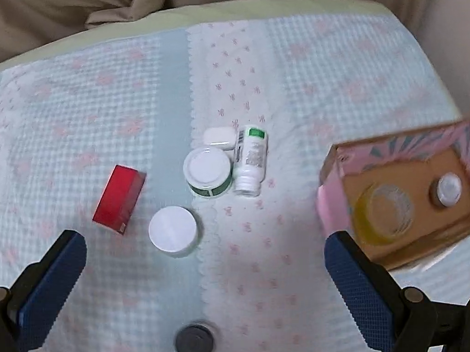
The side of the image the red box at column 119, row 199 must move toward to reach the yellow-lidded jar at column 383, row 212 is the right.
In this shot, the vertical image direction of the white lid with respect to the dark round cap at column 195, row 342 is up.
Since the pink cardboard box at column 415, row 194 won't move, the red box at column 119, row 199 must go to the right in the image to meet it.
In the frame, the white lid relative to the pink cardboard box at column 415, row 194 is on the left.
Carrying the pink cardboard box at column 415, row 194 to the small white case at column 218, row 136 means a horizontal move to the left in the frame.
